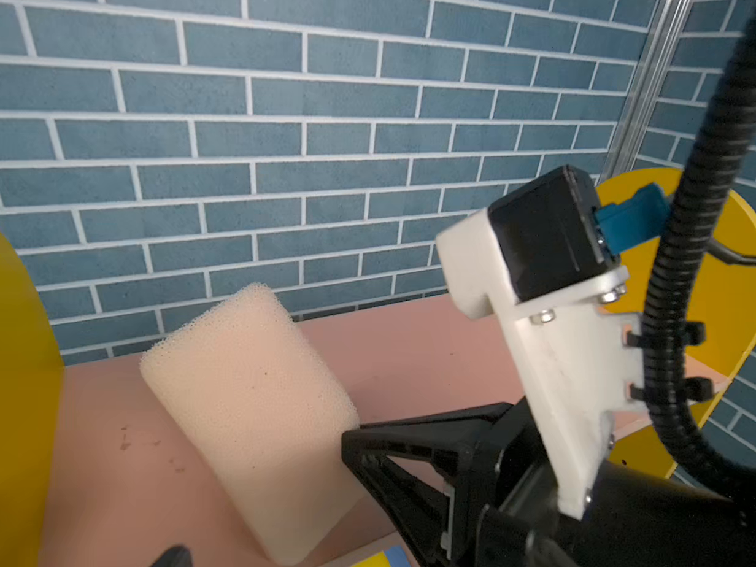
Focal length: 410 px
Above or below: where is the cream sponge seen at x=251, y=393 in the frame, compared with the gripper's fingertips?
above
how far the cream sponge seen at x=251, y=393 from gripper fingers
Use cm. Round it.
9 cm
